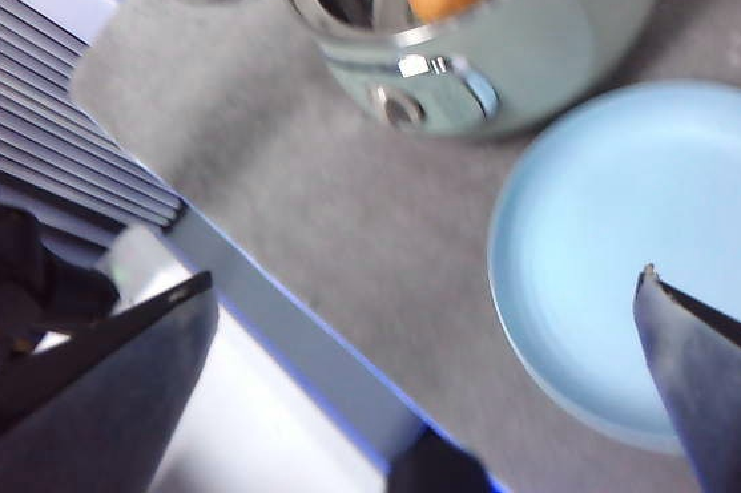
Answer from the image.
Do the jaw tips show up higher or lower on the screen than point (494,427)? higher
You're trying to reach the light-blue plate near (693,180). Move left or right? right
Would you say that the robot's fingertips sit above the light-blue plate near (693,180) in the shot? no
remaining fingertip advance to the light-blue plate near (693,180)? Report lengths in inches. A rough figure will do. around 9 inches
